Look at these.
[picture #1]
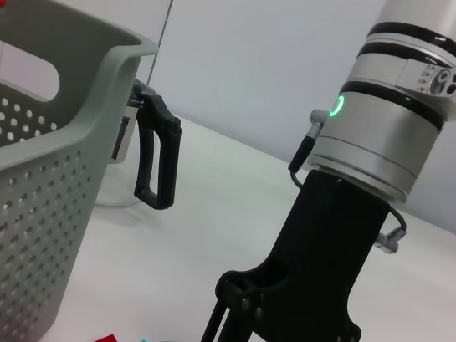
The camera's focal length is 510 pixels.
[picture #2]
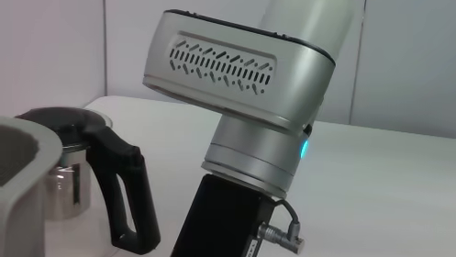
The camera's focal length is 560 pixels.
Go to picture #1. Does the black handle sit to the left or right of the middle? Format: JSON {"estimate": "left"}
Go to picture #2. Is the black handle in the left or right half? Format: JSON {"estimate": "left"}
